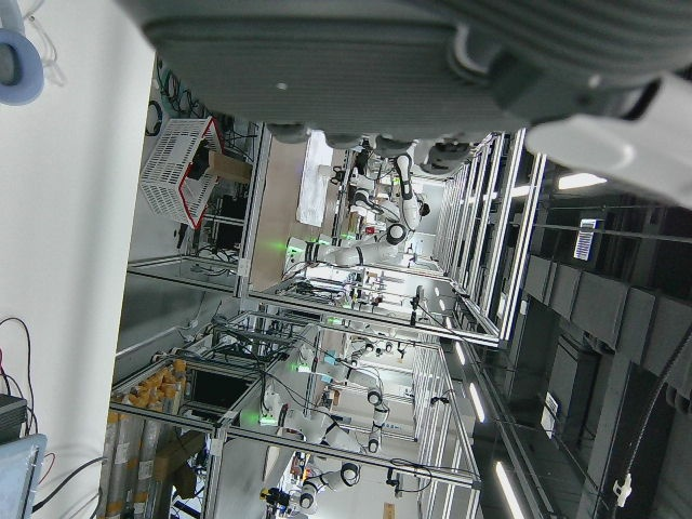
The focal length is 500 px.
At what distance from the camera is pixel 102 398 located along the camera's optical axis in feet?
3.479

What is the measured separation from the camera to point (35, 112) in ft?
2.769

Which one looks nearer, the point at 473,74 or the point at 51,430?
the point at 473,74

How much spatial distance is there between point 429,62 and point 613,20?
0.099 ft

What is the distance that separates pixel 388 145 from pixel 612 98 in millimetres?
121

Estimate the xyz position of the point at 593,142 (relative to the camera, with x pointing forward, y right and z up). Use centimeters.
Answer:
(10.0, 4.9, 2.3)

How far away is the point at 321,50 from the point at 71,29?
3.231ft

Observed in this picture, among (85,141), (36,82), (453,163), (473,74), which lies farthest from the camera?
(85,141)

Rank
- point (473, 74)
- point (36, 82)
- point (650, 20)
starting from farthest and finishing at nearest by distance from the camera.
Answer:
point (36, 82), point (473, 74), point (650, 20)

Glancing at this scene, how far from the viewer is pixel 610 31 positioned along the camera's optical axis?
0.072 metres

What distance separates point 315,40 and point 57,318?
1.025 m

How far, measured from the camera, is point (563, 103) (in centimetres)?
8.8

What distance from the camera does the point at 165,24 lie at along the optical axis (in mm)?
92

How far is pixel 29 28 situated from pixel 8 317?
19.14 inches

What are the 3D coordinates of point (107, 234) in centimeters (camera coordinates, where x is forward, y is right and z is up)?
(100.2, -48.2, 4.7)

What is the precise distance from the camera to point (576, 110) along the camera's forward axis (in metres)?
0.089

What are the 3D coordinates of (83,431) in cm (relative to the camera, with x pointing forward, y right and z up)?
(102.9, -54.4, -36.0)

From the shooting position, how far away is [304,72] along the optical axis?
9.7 cm

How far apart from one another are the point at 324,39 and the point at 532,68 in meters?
0.036

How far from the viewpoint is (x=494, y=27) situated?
0.077 metres

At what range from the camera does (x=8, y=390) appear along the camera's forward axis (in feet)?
2.911

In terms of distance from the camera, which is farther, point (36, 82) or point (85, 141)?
point (85, 141)

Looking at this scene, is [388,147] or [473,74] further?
[388,147]
